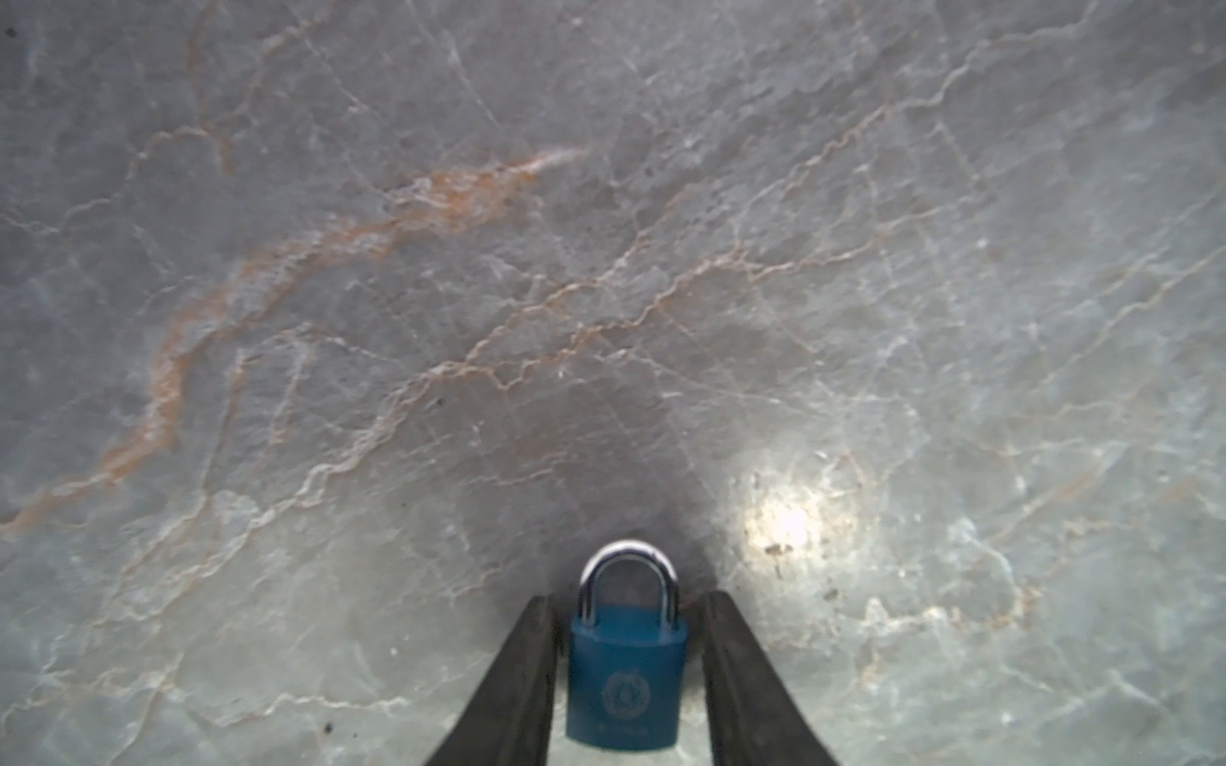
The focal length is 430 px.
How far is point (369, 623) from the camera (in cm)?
9.9
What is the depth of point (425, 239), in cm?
8.7
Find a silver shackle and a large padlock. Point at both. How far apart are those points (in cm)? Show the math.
Silver shackle: pixel (628, 549), depth ≈ 9.5 cm
Large padlock: pixel (628, 642), depth ≈ 8.7 cm
Gap in the image plane ≈ 1.5 cm
Depth gap = 9.5 − 8.7 = 0.8 cm
Total distance = √(gap in the image plane² + depth gap²) = √(1.5² + 0.8²) = 1.7 cm
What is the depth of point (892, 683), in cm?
10.0
